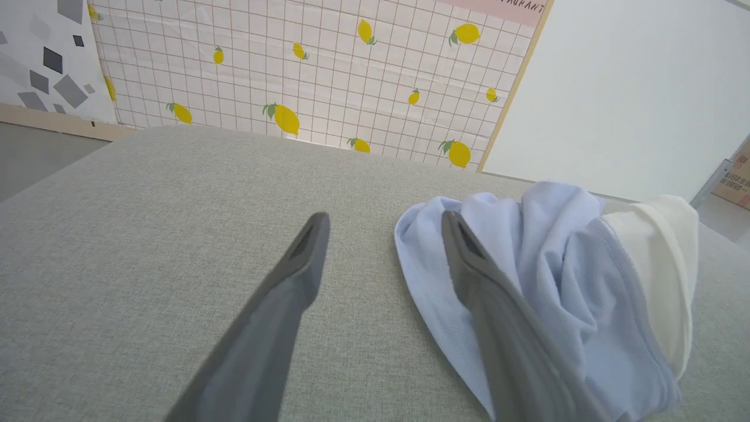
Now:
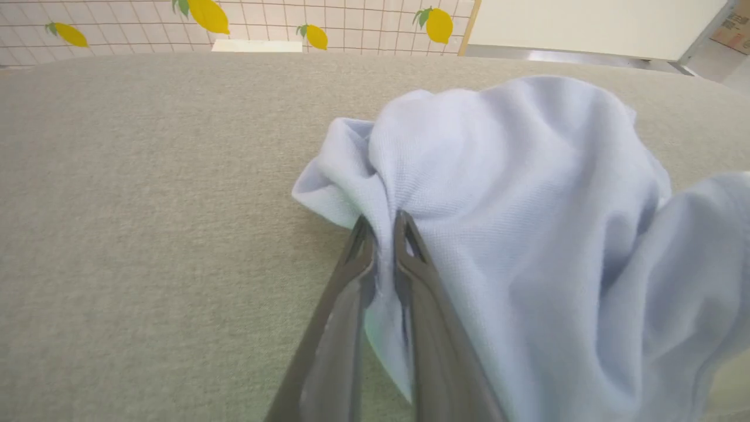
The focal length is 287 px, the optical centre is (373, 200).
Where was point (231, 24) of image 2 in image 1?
[300, 129]
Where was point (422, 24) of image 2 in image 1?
[445, 151]
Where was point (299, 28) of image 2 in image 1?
[350, 139]
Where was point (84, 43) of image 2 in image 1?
[189, 121]
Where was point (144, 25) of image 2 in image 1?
[237, 118]
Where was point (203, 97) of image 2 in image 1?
[285, 161]
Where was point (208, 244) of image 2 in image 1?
[274, 235]
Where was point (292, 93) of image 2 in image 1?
[342, 169]
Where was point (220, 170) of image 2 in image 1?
[289, 199]
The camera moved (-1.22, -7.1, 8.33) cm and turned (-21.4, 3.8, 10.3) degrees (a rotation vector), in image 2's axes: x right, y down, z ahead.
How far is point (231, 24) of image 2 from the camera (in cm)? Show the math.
Match in image 1: (300, 129)
Lens distortion: small
Without the rotation = (300, 129) rotated by (21.4, -3.8, -10.3) degrees = (239, 15)
Shift in y = 15 - 24 = -9 px, too small to triangulate
Depth by eye: about 71.0 cm
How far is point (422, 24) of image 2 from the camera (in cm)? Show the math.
Match in image 1: (445, 151)
Lens distortion: small
Without the rotation = (445, 151) rotated by (21.4, -3.8, -10.3) degrees = (413, 16)
Shift in x = 413 - 422 = -9 px, too small to triangulate
Depth by eye: about 77.6 cm
